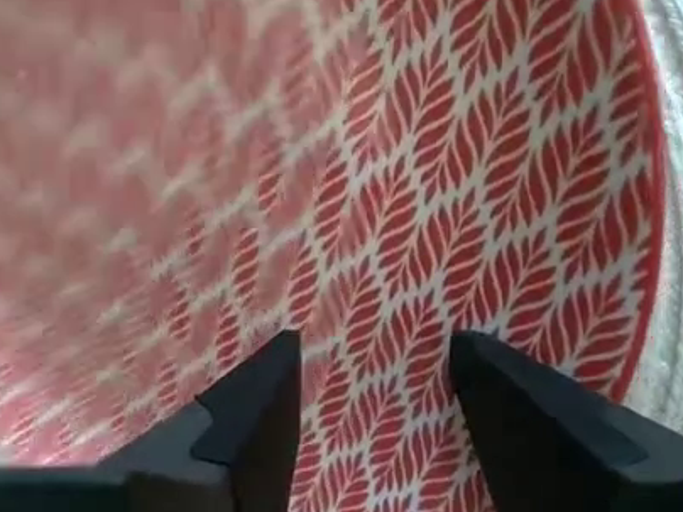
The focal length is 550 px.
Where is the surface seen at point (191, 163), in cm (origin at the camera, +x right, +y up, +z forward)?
(-3.5, 2.2, 13.0)

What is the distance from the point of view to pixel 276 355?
0.298 ft

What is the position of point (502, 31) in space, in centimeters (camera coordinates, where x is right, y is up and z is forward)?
(2.7, 3.8, 9.3)

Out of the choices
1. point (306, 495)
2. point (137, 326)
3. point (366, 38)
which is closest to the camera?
point (366, 38)

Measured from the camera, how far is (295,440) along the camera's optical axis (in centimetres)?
9.5

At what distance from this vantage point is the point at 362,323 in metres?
0.12

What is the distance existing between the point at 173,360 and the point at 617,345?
107 mm

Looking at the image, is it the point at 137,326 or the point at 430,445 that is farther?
the point at 137,326

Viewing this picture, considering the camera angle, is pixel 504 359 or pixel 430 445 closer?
pixel 504 359

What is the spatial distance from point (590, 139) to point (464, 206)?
0.079 feet

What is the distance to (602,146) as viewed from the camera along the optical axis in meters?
0.09

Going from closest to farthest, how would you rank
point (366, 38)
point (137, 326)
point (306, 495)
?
point (366, 38), point (306, 495), point (137, 326)

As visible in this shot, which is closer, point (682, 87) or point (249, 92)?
point (682, 87)

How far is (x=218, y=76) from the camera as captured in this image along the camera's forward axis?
0.394 ft

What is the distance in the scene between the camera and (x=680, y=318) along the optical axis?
3.55 inches

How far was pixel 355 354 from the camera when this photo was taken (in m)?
0.12

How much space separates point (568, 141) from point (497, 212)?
17mm

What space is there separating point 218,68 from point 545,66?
0.220ft

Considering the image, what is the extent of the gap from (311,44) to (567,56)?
0.05m

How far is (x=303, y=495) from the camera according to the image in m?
0.13

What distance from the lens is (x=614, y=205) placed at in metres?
0.09

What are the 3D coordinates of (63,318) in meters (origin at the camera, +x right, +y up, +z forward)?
(-0.086, -0.019, 0.169)

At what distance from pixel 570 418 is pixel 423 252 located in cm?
4.5
